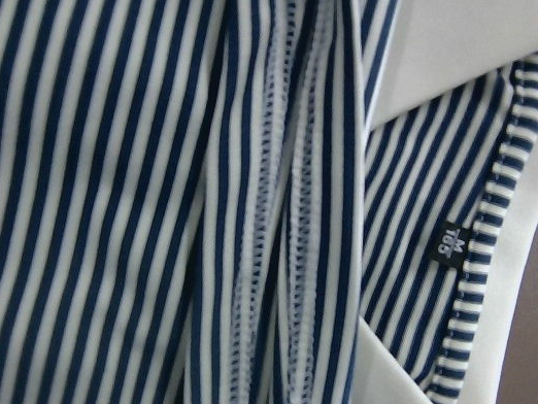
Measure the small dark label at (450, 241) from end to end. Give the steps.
Physical size ≈ 1.3 cm
Endpoints: (443, 263), (457, 225)
Size in the image = √((457 − 443)² + (263 − 225)²) = 40 px
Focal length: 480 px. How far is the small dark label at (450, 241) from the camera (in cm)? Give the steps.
Depth = focal length × physical size ÷ size in the image = 480 × 1.3 ÷ 40 = 15.6 cm
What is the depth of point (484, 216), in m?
0.157
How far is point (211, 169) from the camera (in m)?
0.127
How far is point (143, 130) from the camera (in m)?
0.124
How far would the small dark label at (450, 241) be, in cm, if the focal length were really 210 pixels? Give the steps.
Depth = focal length × physical size ÷ size in the image = 210 × 1.3 ÷ 40 = 6.8 cm
